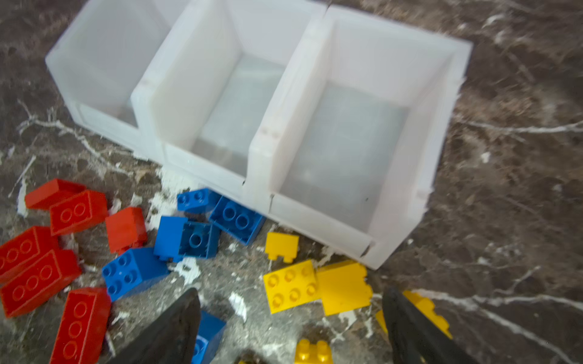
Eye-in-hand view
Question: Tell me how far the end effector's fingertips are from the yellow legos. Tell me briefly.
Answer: approx 4 inches

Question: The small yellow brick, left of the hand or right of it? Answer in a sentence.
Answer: Pretty sure it's right.

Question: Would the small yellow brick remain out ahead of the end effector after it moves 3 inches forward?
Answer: Nope

